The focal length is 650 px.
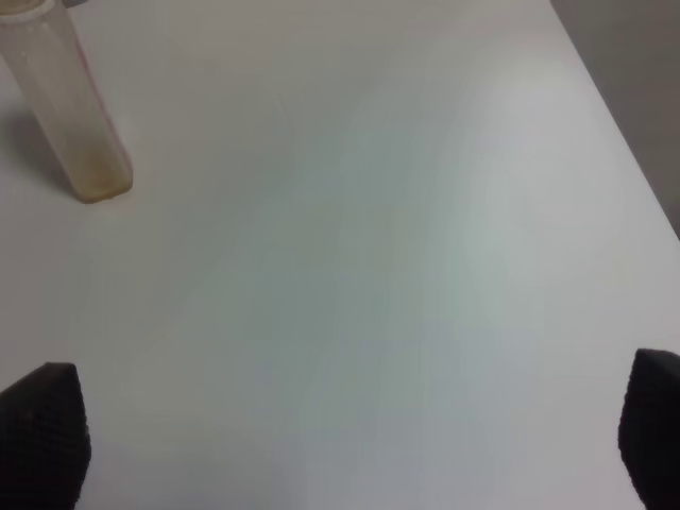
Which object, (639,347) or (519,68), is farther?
(519,68)

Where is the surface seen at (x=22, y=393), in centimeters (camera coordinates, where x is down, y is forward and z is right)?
(2.1, 10.1, -4.9)

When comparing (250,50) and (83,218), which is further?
(250,50)

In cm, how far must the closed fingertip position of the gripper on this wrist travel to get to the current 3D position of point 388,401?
24.9

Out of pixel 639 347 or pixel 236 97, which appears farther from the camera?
pixel 236 97

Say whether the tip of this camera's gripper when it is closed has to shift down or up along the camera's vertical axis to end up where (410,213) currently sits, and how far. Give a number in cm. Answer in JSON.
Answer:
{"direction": "up", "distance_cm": 6.0}

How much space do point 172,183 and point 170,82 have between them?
11.8cm

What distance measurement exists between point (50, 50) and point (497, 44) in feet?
1.221

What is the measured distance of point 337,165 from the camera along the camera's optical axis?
0.479 meters

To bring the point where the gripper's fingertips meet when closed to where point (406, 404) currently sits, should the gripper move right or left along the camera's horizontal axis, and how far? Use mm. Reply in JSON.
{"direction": "right", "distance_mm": 33}

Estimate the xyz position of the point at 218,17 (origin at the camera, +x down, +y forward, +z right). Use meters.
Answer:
(-0.218, 0.597, -0.113)

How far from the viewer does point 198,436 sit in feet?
1.147

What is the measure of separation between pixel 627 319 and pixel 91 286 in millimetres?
331

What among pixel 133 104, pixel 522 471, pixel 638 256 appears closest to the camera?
pixel 522 471

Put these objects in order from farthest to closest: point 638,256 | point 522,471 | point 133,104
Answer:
point 133,104, point 638,256, point 522,471

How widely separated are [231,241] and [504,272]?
181 mm

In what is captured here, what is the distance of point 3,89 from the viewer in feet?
1.737

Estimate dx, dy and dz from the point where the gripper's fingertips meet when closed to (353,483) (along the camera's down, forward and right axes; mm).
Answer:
(87, 214, 3)

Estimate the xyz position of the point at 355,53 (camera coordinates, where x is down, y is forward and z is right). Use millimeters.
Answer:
(-176, 564, 11)

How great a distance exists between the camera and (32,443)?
3.88 inches

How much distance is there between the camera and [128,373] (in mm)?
373

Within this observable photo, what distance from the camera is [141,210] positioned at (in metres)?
0.450

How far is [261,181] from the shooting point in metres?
0.468

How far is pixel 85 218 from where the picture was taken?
44.5 centimetres

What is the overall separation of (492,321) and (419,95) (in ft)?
0.720

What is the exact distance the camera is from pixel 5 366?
0.375 meters

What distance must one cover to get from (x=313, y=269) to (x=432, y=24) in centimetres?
29.5
